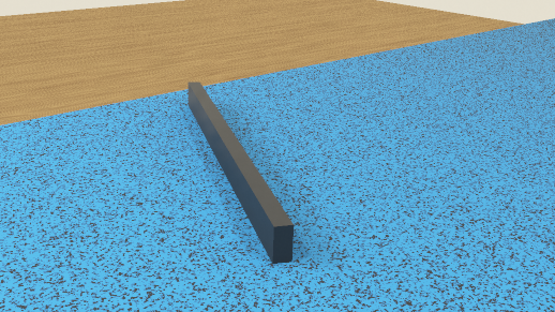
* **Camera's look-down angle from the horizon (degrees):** 21
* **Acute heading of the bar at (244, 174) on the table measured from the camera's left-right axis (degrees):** 74
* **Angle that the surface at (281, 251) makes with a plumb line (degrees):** 0
